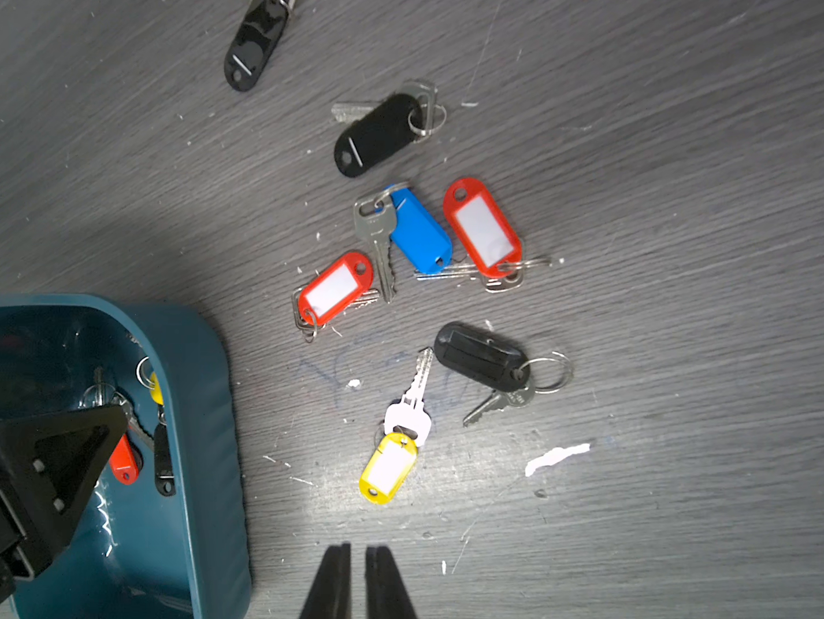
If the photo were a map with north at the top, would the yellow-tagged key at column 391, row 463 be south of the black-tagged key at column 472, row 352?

Yes

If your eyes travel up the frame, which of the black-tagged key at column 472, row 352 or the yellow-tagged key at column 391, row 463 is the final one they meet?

The black-tagged key

